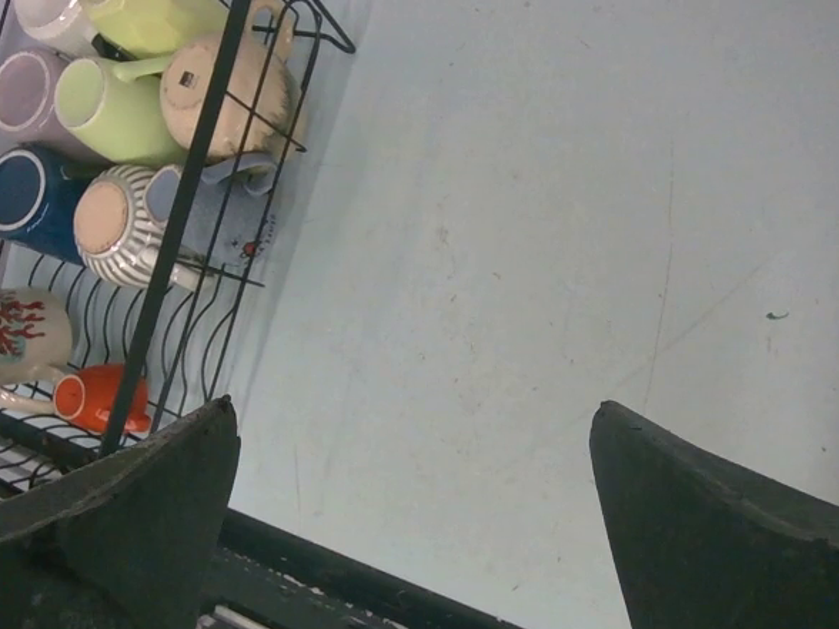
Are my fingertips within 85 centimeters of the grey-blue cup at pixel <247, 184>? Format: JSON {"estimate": true}
